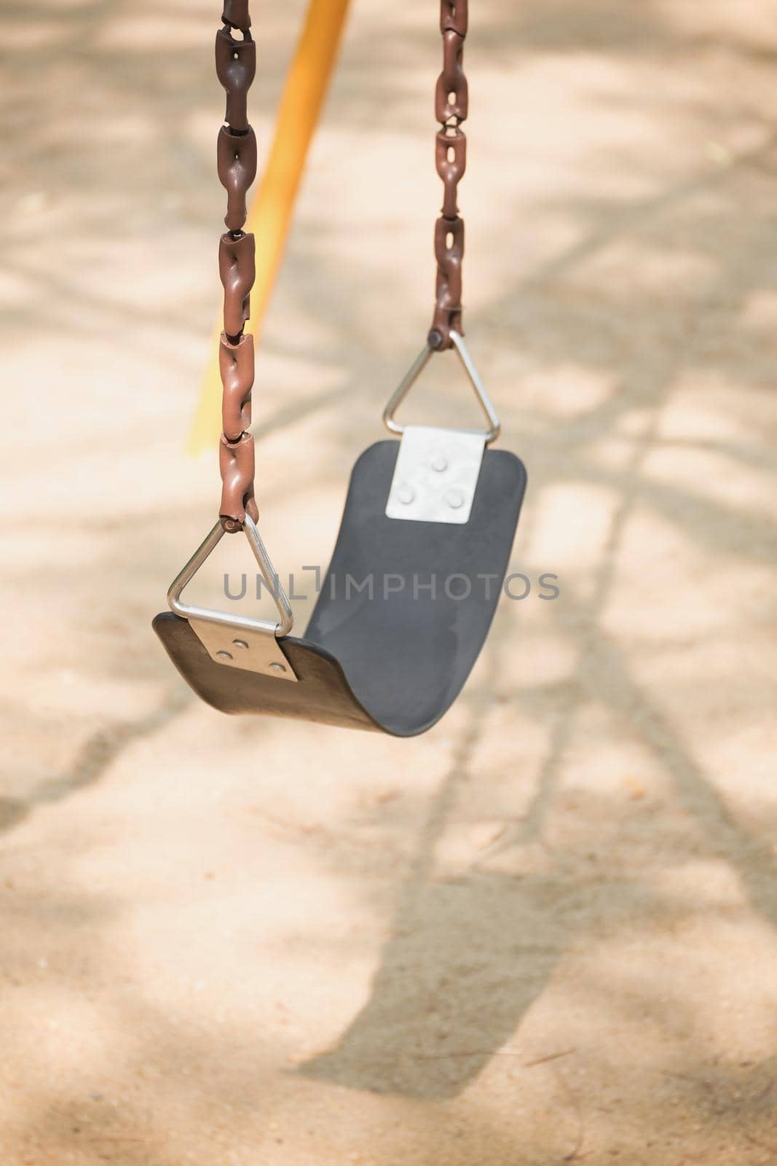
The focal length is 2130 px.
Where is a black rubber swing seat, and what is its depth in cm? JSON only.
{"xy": [384, 619], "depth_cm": 178.1}
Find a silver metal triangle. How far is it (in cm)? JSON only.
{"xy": [238, 629], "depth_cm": 136.6}
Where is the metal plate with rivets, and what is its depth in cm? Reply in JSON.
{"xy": [244, 648], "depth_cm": 139.0}
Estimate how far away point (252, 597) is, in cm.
232.3
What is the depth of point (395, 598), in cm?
178.5
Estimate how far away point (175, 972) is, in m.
1.778
